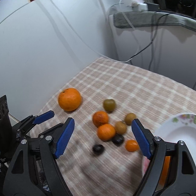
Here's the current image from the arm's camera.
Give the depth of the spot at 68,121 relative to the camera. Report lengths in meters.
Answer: About 0.104 m
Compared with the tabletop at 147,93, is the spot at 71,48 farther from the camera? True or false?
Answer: True
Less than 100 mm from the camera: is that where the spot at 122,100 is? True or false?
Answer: False
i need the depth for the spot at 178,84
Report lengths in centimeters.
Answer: About 20.0 cm
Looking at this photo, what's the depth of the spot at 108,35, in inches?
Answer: About 16.2 in
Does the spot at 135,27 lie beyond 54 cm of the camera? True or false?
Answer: False
